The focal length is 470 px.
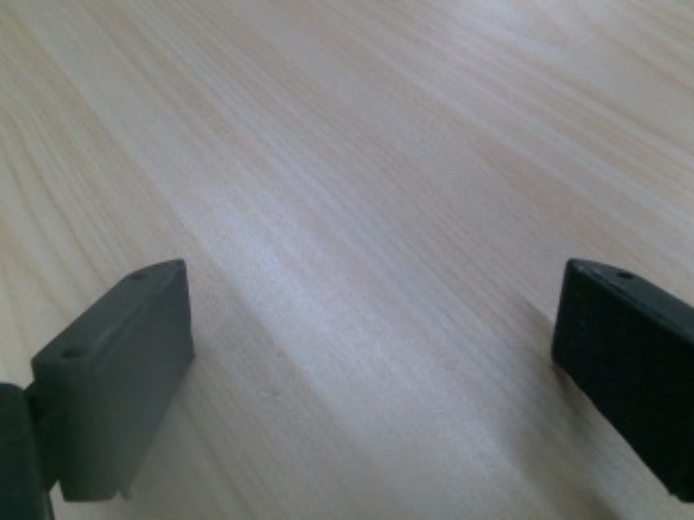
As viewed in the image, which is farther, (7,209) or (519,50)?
(519,50)

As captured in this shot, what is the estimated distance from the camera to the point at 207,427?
96 mm

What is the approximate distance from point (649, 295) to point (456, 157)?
0.227 feet

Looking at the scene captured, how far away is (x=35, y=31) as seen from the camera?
0.505 ft

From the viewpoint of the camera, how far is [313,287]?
0.365 feet

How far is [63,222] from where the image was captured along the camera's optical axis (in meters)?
0.118

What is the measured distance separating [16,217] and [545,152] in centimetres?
14.3

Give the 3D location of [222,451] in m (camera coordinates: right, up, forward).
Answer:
(-0.025, -0.038, 0.093)

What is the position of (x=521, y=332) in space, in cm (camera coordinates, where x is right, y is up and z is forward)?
(3.9, -1.6, 10.7)

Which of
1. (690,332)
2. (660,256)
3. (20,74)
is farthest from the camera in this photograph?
(20,74)

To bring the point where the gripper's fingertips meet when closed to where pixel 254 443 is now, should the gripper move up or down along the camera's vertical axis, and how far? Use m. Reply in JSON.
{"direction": "down", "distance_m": 0.031}

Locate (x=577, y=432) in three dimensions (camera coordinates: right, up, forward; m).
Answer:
(0.047, -0.035, 0.097)

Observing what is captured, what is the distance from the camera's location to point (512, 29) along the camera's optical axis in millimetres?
157

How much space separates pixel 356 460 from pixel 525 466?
3.3 centimetres

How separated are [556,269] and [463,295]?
0.96 inches

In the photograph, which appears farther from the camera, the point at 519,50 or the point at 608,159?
the point at 519,50

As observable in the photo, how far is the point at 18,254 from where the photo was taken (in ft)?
0.373

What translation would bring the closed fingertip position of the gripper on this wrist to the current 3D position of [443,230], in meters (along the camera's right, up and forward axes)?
(0.019, 0.014, 0.007)

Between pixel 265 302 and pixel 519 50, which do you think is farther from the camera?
pixel 519 50

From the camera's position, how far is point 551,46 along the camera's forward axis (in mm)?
153

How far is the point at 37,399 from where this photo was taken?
0.194ft

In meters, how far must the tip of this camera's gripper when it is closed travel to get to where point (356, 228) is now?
0.016

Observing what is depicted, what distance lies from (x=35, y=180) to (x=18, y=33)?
0.067m

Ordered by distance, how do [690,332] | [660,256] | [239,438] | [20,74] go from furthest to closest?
[20,74] > [660,256] > [239,438] > [690,332]

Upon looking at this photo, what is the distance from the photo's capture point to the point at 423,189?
0.125 metres

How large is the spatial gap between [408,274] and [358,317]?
16mm

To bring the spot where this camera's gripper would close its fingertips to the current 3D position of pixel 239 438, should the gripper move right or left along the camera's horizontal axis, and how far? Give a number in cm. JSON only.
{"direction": "left", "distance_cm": 2.7}
